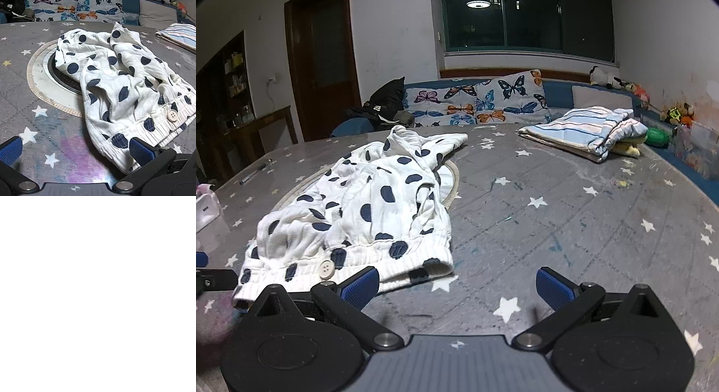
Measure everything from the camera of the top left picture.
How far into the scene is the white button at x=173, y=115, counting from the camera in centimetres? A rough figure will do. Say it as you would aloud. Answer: Twenty-one centimetres.
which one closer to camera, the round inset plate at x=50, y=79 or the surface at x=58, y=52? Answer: The round inset plate at x=50, y=79.
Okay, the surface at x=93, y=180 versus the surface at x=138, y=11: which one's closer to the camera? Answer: The surface at x=93, y=180.
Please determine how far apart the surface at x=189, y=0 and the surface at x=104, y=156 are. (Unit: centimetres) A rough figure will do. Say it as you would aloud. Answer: Two hundred eighty-one centimetres.
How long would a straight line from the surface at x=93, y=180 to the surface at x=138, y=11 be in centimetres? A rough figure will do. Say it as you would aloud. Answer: Two hundred twenty-five centimetres.
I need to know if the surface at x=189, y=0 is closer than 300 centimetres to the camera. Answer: Yes.
